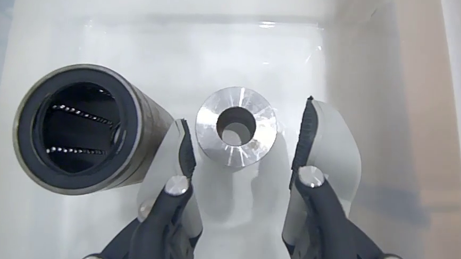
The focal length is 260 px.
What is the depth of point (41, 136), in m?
0.10
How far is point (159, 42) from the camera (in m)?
0.18
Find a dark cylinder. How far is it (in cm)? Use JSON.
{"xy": [87, 131], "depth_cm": 12.6}
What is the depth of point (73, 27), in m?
0.17
